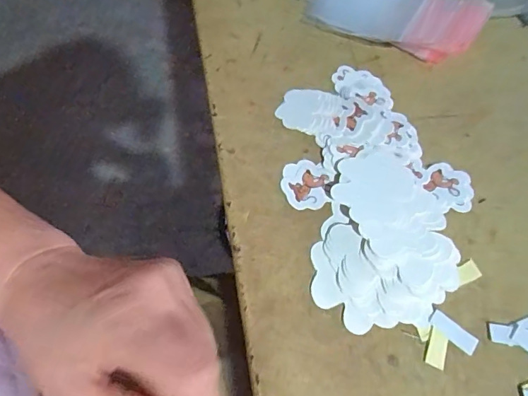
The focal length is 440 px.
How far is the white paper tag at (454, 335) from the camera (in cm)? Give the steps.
Edge pixels: (431, 316), (475, 349)
Real span ≈ 3.3 cm
Apparent span = sqrt((475 - 431)^2 + (349 - 316)^2) = 55 px
Depth = focal length * real span / apparent span = 440 * 3.3 / 55 = 26.4 cm
